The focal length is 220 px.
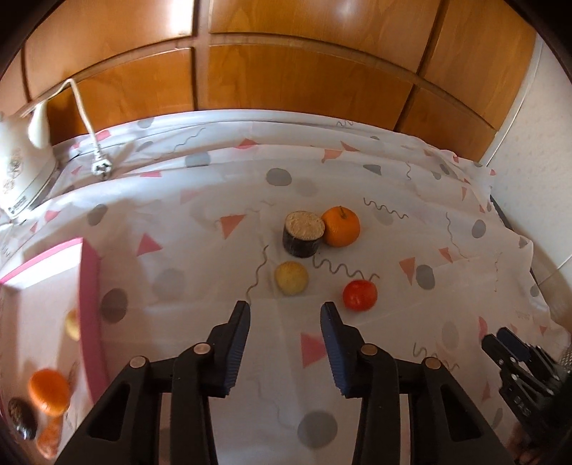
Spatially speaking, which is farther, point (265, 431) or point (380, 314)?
point (380, 314)

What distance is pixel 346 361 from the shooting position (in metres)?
0.069

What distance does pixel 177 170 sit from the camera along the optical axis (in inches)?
8.47

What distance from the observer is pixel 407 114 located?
336mm

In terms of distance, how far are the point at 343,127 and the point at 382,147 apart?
0.080m

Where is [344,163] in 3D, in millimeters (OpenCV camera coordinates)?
(78, -111, 265)

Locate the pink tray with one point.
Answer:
(91, 311)

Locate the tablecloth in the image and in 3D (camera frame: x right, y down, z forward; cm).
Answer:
(358, 179), at (9.8, -9.3, 27.2)

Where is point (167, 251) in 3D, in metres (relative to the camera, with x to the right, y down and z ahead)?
(-0.103, 0.003, 0.176)

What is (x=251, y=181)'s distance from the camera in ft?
0.787

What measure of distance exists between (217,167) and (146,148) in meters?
0.143

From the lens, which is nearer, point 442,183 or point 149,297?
point 149,297

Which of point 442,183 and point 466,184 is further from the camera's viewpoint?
point 466,184

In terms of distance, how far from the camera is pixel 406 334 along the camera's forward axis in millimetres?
169

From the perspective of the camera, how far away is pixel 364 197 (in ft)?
0.867

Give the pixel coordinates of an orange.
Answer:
(48,393)

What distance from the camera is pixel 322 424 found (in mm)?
119

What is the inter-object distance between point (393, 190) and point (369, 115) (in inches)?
7.34

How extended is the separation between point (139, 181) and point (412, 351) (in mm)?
328

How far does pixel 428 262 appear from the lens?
0.723ft

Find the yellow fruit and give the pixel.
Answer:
(291,277)

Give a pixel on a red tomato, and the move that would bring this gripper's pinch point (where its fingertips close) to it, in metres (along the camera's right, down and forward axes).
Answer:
[359, 294], offset (0.060, 0.001, 0.033)
